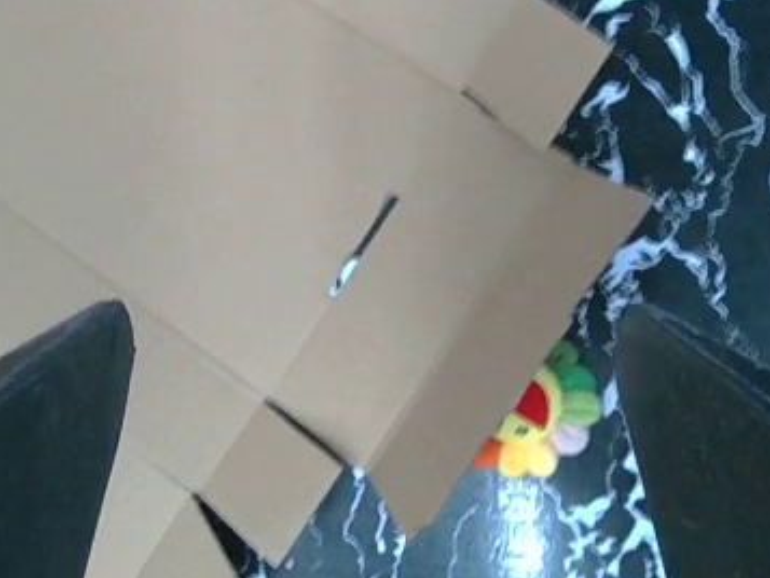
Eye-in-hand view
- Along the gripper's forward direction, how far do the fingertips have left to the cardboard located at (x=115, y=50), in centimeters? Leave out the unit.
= 27.3
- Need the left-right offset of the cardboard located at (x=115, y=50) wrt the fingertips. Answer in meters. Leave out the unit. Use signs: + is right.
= -0.138
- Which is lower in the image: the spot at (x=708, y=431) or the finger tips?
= the spot at (x=708, y=431)
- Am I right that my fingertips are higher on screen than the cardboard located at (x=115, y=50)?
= no
